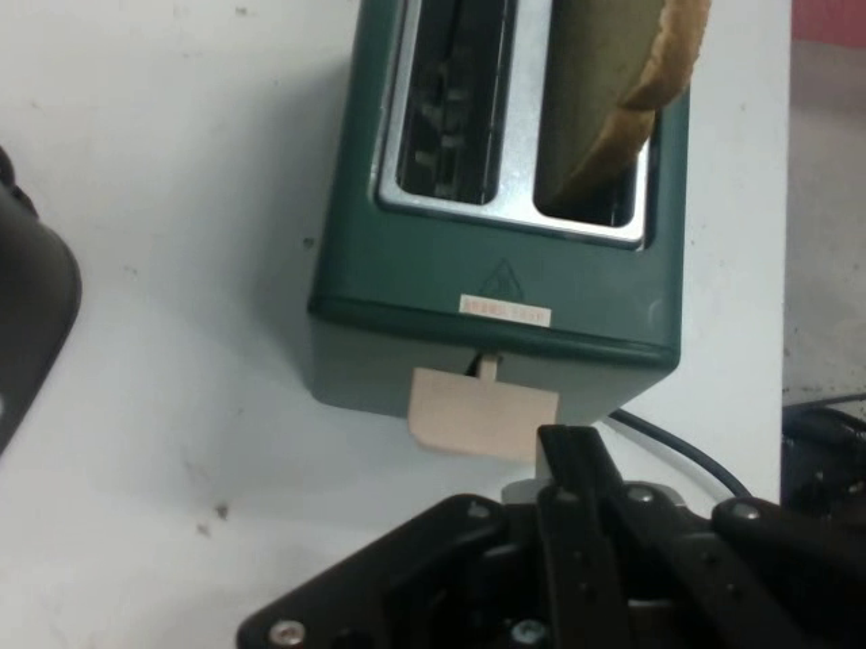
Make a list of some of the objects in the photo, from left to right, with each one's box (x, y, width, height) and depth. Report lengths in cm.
black plastic object: [0, 149, 81, 303]; 36.8 cm
green toaster: [309, 0, 380, 425]; 27.0 cm
bread slice: [536, 0, 174, 216]; 28.1 cm

